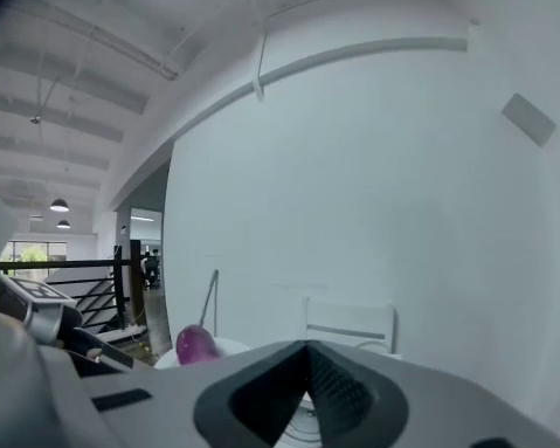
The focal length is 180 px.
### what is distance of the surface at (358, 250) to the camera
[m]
It's 0.588m away.

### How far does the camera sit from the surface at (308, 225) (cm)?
Its depth is about 71.4cm.

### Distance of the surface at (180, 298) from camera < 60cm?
no

